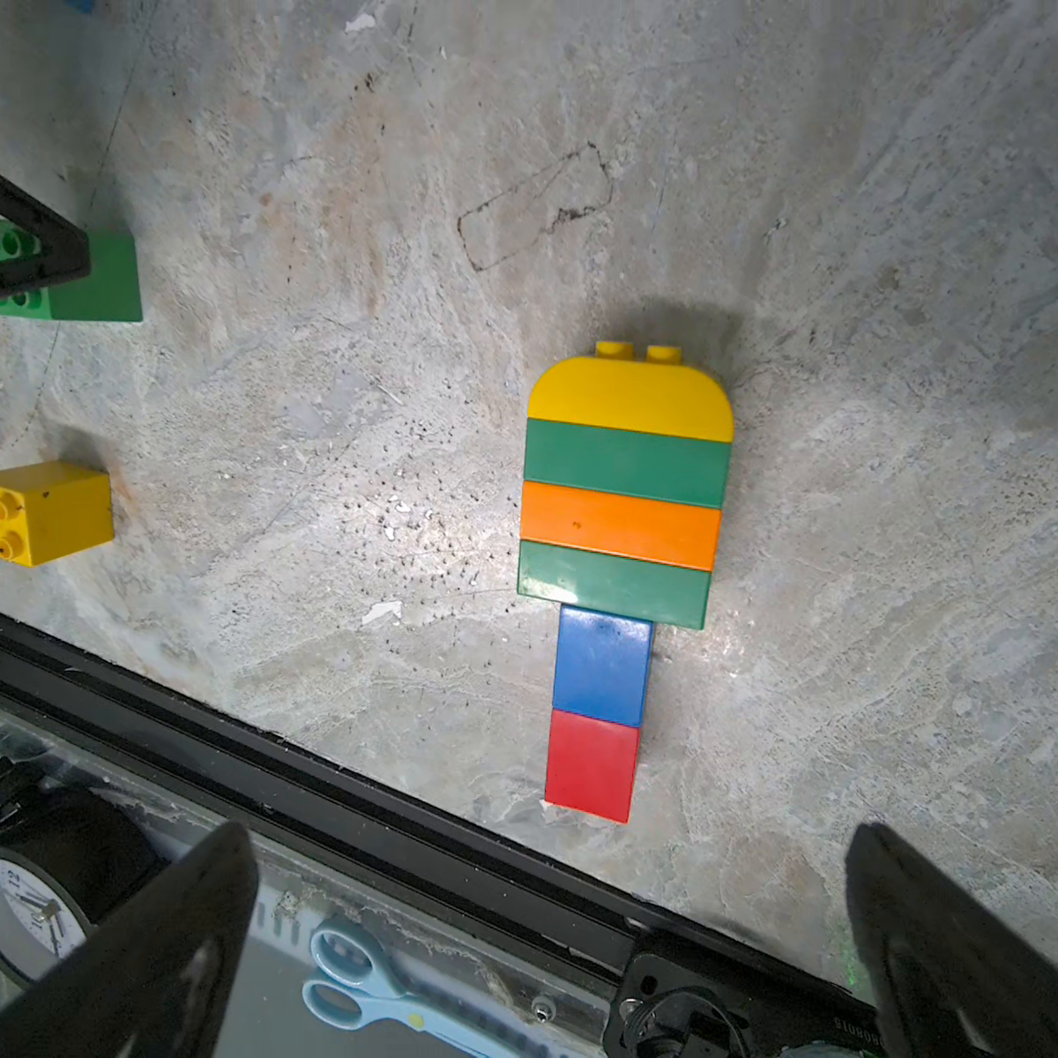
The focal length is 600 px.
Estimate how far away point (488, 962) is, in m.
0.289
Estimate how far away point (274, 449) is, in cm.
25.6
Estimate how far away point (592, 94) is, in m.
0.191
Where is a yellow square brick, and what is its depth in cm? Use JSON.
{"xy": [44, 511], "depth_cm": 25.7}
